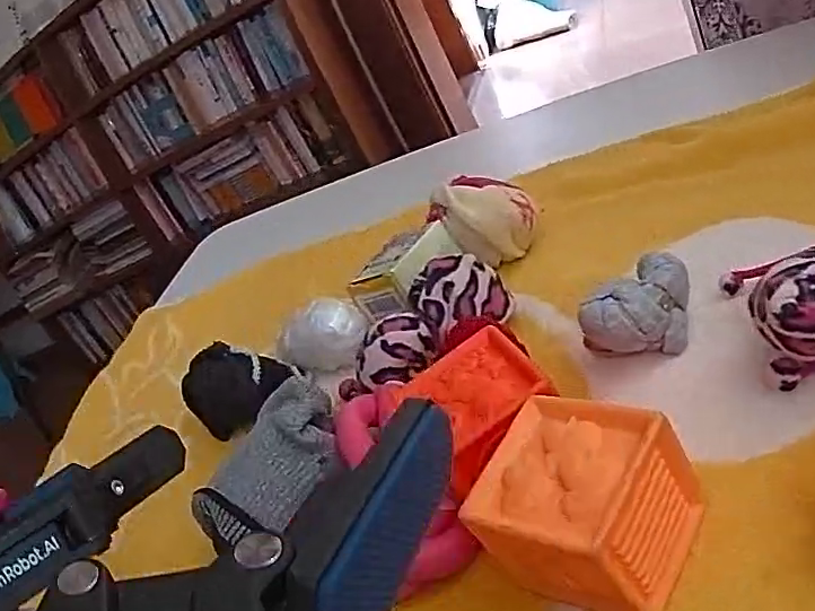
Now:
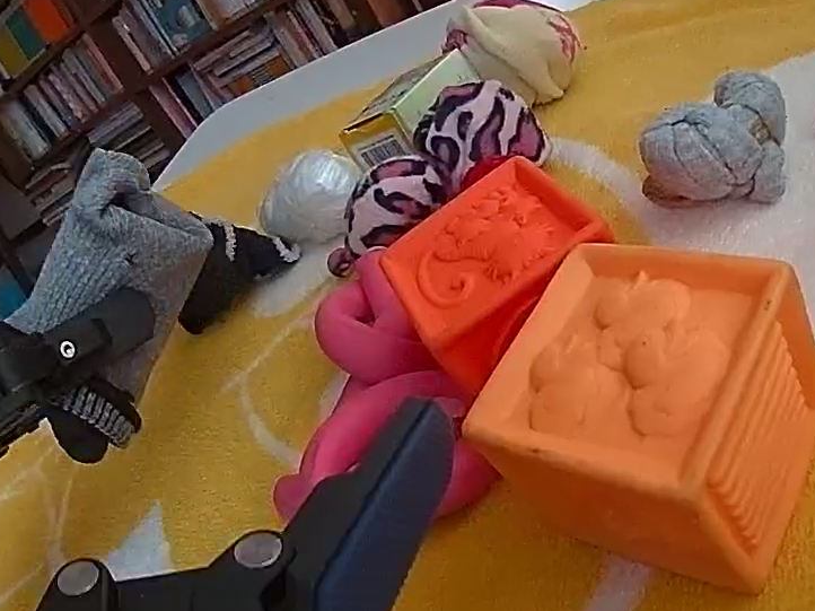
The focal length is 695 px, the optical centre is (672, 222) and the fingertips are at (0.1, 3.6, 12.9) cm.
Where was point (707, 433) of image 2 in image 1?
[607, 516]
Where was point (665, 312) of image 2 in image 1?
[586, 442]
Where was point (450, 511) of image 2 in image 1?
[446, 574]
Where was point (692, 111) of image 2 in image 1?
[617, 287]
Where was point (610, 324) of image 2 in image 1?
[551, 450]
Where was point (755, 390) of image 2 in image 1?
[641, 490]
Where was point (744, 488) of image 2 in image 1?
[637, 552]
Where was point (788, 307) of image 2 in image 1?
[663, 440]
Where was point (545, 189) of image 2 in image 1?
[510, 352]
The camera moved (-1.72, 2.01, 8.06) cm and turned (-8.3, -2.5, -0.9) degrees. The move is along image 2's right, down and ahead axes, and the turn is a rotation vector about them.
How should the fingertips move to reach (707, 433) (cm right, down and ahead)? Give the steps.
Same point in image 1: (607, 516)
Lens distortion: too large to triangulate
Estimated depth ≈ 11.3 cm
Right of the camera ≈ 0.6 cm
Down from the camera ≈ 3.6 cm
From the fingertips = (right, down, depth) − fingertips = (0.6, 3.6, 11.3) − (0.1, 3.6, 12.9) = (0.5, 0.0, -1.6) cm
Would closing now pinch that exact spot? yes
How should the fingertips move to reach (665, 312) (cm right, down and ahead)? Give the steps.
Same point in image 1: (586, 442)
Lens distortion: too large to triangulate
Estimated depth ≈ 13.7 cm
Right of the camera = (x − centre x) × depth ÷ focal length = (665 − 672) × 13.7 ÷ 695 = -0.1 cm
Down from the camera = (y − centre y) × depth ÷ focal length = (312 − 222) × 13.7 ÷ 695 = 1.8 cm
From the fingertips = (right, down, depth) − fingertips = (-0.1, 1.8, 13.7) − (0.1, 3.6, 12.9) = (-0.2, -1.8, 0.8) cm
Would closing now pinch that exact spot? maybe
